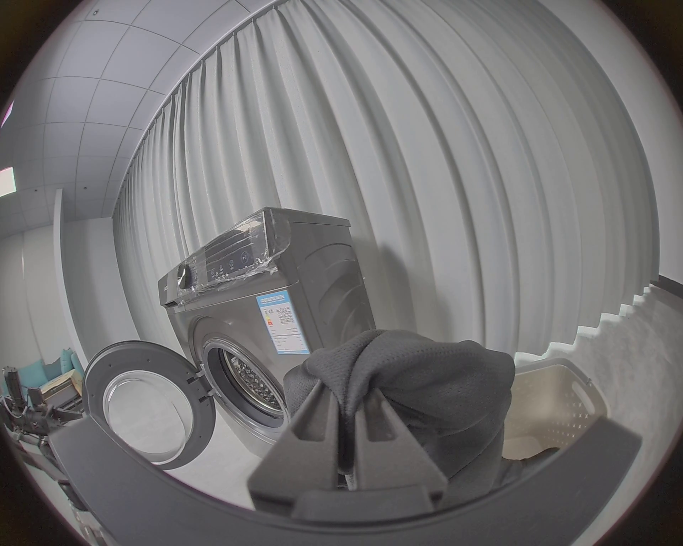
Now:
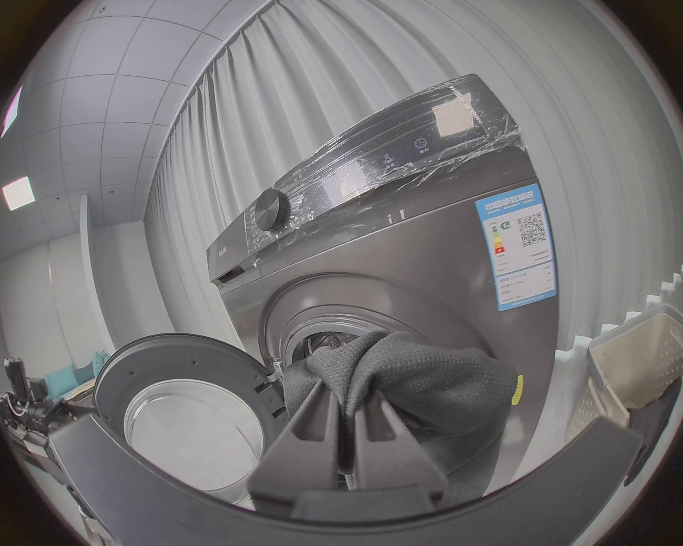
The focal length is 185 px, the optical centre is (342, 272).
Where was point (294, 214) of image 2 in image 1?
[193, 283]
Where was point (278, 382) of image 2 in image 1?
[203, 377]
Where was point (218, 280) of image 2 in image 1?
[164, 305]
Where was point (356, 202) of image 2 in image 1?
[213, 286]
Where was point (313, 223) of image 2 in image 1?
[200, 291]
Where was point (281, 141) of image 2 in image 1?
[230, 174]
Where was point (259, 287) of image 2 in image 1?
[185, 315]
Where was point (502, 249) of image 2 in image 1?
[271, 323]
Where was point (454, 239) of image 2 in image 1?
[250, 313]
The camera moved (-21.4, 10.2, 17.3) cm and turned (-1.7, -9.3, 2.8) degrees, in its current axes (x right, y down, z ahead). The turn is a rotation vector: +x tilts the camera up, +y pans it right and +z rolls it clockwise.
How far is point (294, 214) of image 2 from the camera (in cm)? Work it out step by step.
Same point in image 1: (193, 283)
Lens distortion: too large to triangulate
Depth by eye: about 22.7 cm
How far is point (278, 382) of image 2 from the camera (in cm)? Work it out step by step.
Same point in image 1: (203, 377)
Lens distortion: too large to triangulate
Depth by eye: about 37.9 cm
